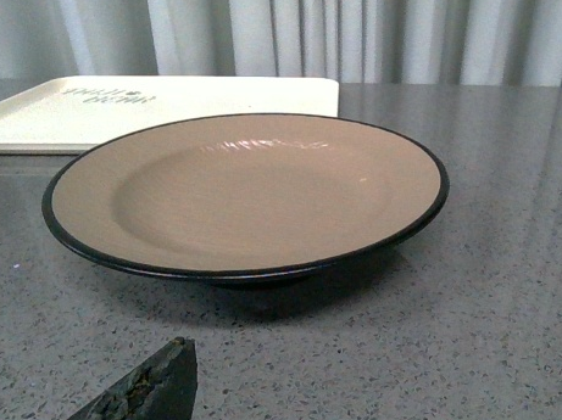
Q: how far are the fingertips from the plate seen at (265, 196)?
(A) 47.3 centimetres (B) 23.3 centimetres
B
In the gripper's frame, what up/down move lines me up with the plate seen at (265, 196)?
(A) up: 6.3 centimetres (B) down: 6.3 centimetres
B
